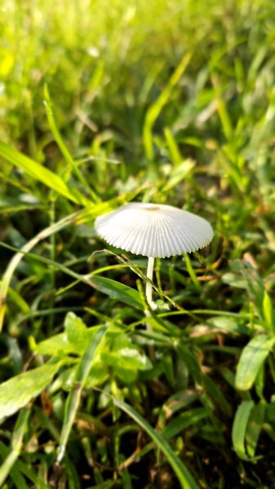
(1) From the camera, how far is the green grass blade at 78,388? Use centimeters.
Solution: Approx. 19.9 cm
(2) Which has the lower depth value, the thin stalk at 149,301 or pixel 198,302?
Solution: The thin stalk at 149,301
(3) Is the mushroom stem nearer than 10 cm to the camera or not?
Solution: Nope
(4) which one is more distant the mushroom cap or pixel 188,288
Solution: Pixel 188,288
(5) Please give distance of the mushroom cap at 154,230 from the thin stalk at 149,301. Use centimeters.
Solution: Approx. 2.4 cm
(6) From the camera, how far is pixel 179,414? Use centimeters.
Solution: Approx. 22.8 cm
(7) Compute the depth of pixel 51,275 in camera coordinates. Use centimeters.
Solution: Approx. 25.8 cm
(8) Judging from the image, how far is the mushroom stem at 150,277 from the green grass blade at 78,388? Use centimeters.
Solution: Approx. 3.9 cm
